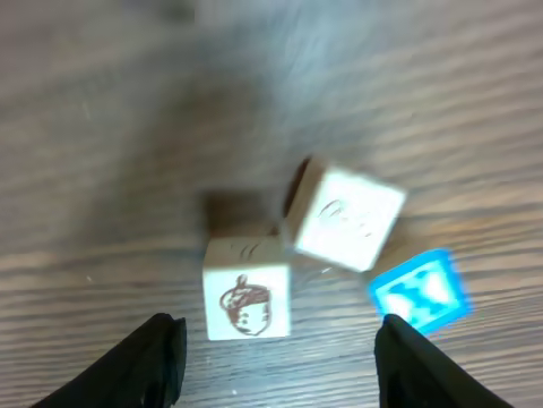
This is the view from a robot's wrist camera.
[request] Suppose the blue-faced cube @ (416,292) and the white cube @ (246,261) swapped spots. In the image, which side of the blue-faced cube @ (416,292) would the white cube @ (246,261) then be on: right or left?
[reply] right
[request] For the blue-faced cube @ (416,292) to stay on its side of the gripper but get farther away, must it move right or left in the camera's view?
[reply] right
